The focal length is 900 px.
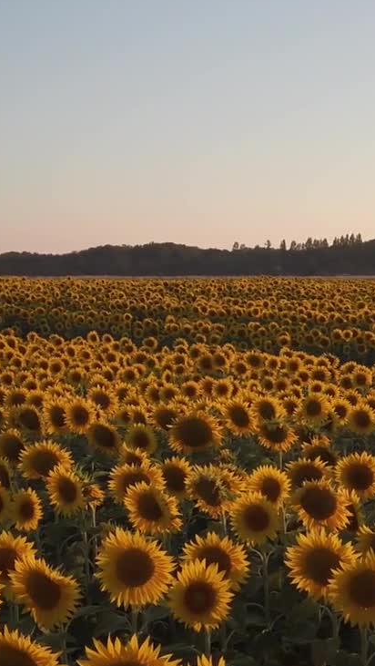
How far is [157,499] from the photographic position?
6.40 meters

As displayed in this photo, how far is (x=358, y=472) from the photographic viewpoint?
770 centimetres

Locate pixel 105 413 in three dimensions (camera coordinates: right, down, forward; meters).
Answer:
(-0.96, 0.93, 10.47)

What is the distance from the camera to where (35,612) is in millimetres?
4741

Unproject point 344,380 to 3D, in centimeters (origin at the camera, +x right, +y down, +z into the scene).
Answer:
(239, 72, 1379)

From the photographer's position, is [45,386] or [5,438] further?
[45,386]

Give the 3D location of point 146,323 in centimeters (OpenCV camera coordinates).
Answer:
(-120, -26, 2607)

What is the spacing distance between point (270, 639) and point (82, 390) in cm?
758

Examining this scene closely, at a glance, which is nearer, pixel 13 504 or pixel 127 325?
pixel 13 504

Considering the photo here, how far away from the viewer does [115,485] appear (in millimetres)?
6957

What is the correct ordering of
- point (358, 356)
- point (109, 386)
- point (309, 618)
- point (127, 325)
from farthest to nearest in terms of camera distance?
point (127, 325) → point (358, 356) → point (109, 386) → point (309, 618)

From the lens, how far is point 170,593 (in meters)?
4.81

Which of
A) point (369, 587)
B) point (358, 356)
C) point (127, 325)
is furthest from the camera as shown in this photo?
point (127, 325)

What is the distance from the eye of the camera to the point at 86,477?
23.2 feet

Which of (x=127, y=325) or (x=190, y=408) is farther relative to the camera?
(x=127, y=325)

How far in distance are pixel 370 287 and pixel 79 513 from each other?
39328 millimetres

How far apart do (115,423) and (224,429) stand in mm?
1262

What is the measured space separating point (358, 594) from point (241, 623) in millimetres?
1176

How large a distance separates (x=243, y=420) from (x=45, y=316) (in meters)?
20.5

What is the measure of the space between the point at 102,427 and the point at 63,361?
664 centimetres

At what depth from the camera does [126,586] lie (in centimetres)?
505

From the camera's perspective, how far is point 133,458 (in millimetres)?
7532

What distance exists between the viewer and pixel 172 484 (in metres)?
7.30
